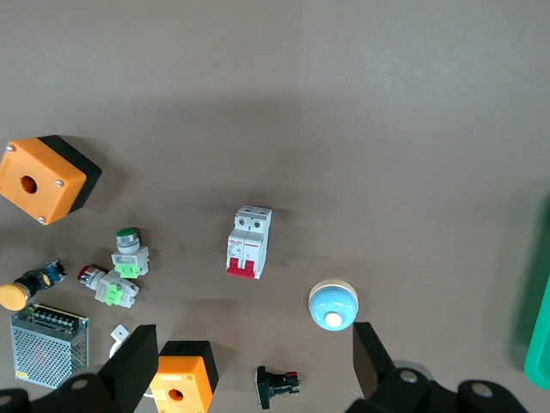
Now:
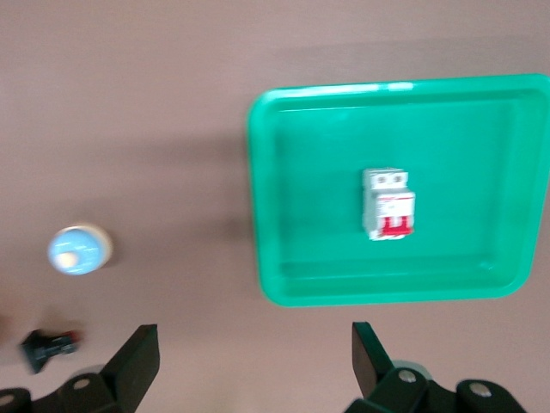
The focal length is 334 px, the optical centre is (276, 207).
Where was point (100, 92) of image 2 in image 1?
[394, 161]
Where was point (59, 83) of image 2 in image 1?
[353, 149]
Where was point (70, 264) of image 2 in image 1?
[333, 323]
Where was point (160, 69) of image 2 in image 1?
[465, 143]
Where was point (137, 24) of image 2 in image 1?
[454, 98]
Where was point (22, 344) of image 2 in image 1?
[257, 381]
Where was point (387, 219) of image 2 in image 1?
out of view
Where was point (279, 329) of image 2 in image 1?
hidden
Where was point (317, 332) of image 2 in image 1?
out of view
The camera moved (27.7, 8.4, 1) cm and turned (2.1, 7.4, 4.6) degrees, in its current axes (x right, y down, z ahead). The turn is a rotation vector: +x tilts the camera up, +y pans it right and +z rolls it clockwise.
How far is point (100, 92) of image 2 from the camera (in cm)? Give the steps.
Same point in image 1: (394, 161)
Lens distortion: small
Without the rotation = (394, 161) rotated by (-2.1, -7.4, -4.6) degrees = (344, 168)
Shift in x = 344 - 100 = 244 px
Pixels from centre = 344 - 276 = 68 px
Depth = (focal length * move right - pixels from centre * move ahead) / shift = (334 * 27.7 - 68 * 1) / 244 = (9251.8 - 68) / 244 = 9183.8 / 244 = 37.6 cm
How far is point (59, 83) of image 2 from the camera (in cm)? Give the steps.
Same point in image 1: (353, 149)
Lens distortion: small
Without the rotation = (353, 149) rotated by (-2.1, -7.4, -4.6) degrees = (304, 158)
Shift in x = 304 - 59 = 245 px
Pixels from centre = 304 - 276 = 28 px
Depth = (focal length * move right - pixels from centre * move ahead) / shift = (334 * 27.7 - 28 * 1) / 245 = (9251.8 - 28) / 245 = 9223.8 / 245 = 37.6 cm
